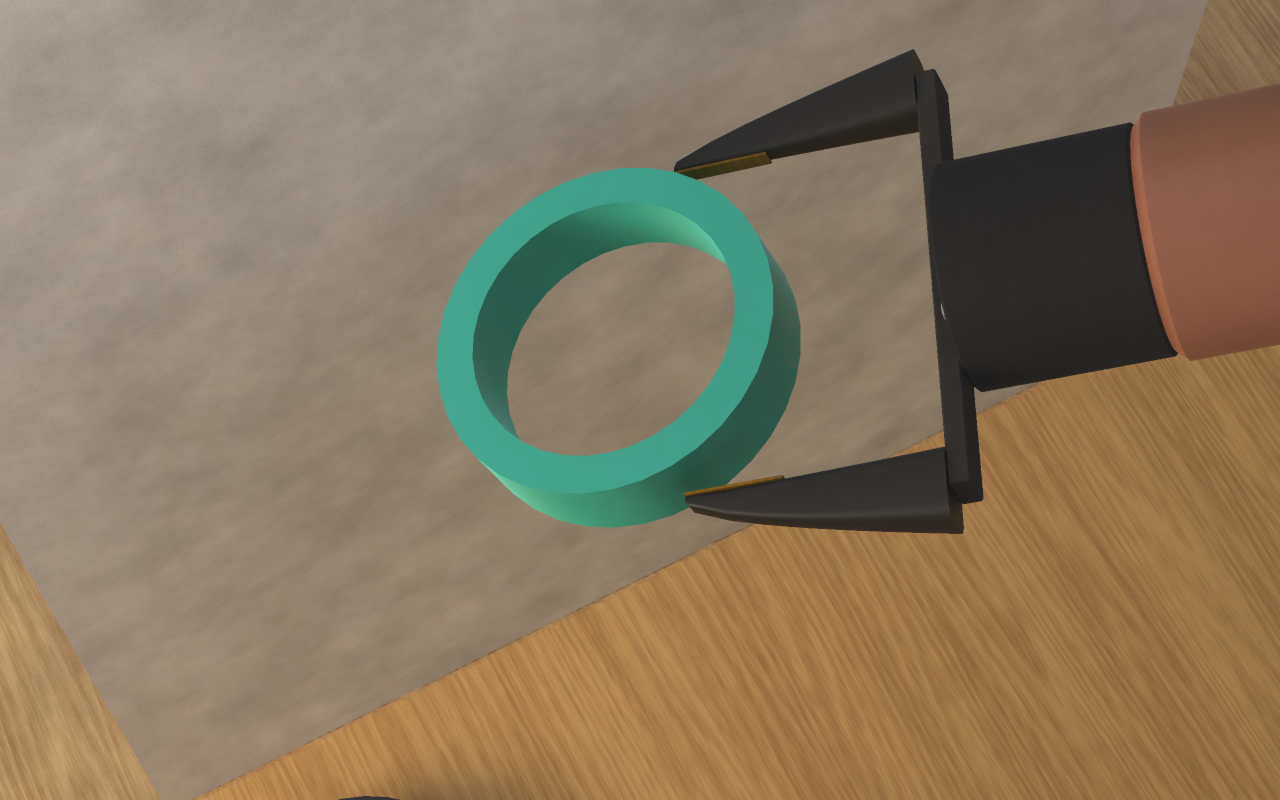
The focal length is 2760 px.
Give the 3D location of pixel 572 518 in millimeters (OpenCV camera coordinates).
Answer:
(-18, 32, 744)

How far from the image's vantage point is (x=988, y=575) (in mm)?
1069

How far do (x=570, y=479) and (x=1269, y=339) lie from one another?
18.3 cm

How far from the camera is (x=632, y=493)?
2.376ft

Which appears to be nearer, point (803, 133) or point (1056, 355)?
point (1056, 355)

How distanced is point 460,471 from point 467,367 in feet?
2.414

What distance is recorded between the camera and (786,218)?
141.5 cm

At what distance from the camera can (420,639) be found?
5.488 ft

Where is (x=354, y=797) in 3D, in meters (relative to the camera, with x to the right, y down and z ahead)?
(-0.105, 0.146, 1.009)

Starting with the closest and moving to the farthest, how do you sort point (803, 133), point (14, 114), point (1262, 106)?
point (1262, 106) < point (803, 133) < point (14, 114)

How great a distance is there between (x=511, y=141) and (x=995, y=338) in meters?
0.540

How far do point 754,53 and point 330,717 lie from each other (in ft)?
2.076

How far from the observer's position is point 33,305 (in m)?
1.128

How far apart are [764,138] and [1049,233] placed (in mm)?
105

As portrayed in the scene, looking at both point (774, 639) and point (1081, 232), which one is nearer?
point (1081, 232)

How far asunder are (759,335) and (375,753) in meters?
0.375

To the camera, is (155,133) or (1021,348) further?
(155,133)

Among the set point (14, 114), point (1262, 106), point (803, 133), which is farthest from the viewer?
point (14, 114)

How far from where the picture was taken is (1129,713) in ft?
3.431

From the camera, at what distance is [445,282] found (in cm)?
129.0

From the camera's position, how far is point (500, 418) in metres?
0.756

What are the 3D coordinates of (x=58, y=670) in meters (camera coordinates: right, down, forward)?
(-0.369, 0.172, 1.750)

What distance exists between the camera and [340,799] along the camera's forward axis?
1009mm
